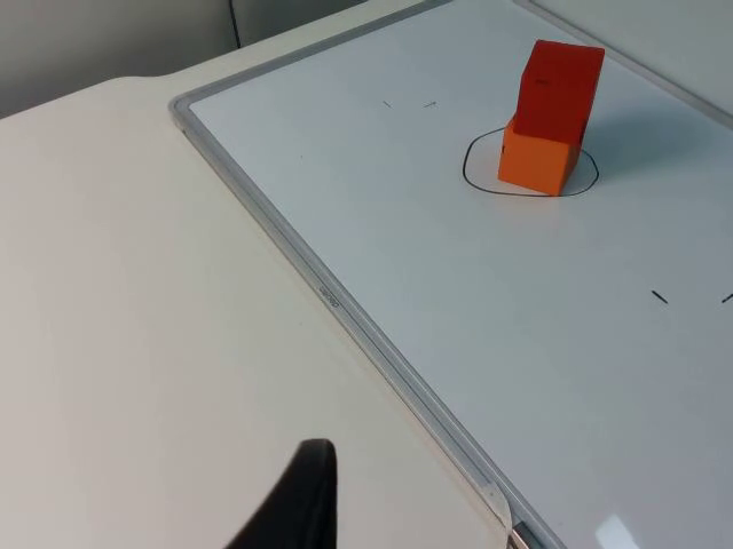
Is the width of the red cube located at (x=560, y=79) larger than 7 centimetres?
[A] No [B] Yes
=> [A] No
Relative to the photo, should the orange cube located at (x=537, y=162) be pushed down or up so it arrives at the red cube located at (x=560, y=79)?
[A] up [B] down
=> [A] up
